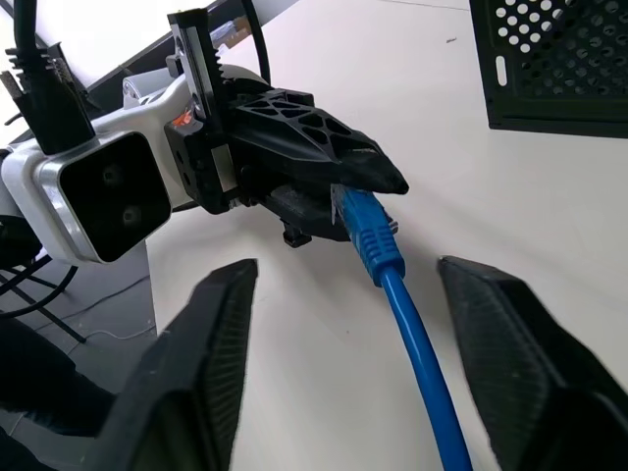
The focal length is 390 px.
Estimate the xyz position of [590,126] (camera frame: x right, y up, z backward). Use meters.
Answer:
(0.160, 0.062, -0.218)

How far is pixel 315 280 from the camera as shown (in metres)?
0.237

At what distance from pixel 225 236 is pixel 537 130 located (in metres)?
0.227

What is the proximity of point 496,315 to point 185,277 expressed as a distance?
25.6cm

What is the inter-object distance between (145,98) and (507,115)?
21.7 cm

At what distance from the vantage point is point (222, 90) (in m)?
0.157

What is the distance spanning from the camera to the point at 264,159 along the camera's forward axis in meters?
0.147

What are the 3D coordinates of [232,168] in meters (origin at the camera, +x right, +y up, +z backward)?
(-0.034, 0.030, -0.172)

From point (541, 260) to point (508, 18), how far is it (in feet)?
0.419

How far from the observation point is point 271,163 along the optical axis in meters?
0.143

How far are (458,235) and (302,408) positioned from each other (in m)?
0.123

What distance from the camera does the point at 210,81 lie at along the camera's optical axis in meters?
0.153

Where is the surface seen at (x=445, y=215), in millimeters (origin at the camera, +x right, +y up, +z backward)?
(80, 12, -227)

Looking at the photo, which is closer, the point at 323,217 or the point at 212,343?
the point at 212,343

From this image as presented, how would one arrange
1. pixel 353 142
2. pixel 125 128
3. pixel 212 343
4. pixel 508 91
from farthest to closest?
pixel 508 91, pixel 125 128, pixel 353 142, pixel 212 343

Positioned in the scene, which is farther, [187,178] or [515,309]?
[187,178]

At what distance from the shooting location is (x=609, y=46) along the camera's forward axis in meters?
0.186

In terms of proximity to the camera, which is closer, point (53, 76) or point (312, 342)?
point (53, 76)

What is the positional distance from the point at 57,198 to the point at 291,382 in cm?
13.5

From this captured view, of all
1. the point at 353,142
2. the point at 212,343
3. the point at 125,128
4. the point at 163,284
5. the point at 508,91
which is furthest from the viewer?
the point at 163,284

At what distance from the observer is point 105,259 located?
0.513 feet

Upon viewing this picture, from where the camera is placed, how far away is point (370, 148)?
12.7 centimetres

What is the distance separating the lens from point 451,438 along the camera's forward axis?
79 millimetres
